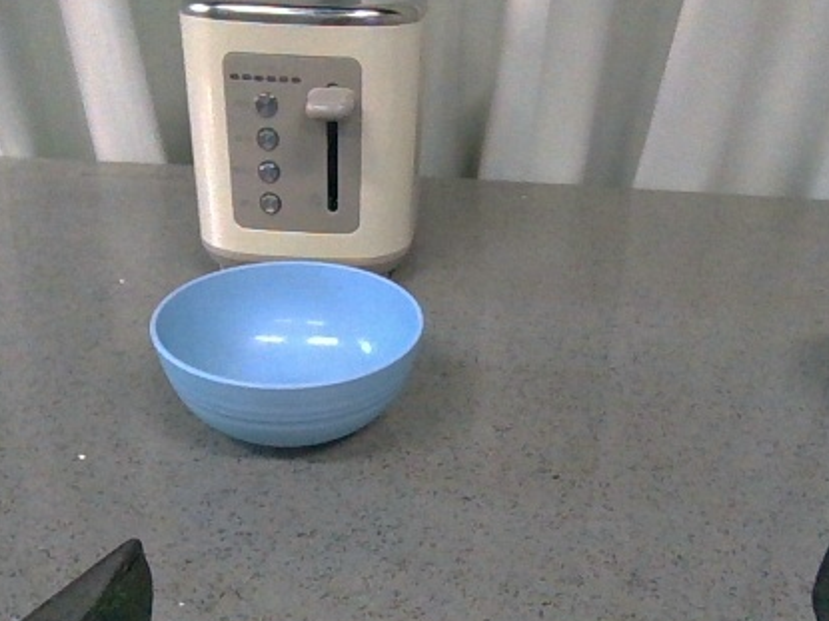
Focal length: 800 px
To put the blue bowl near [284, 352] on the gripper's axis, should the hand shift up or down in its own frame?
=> The gripper should go down.
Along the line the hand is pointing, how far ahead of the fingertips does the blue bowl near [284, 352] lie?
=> It's 0.328 m.
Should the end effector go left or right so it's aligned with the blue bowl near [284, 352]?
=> Hmm, left.
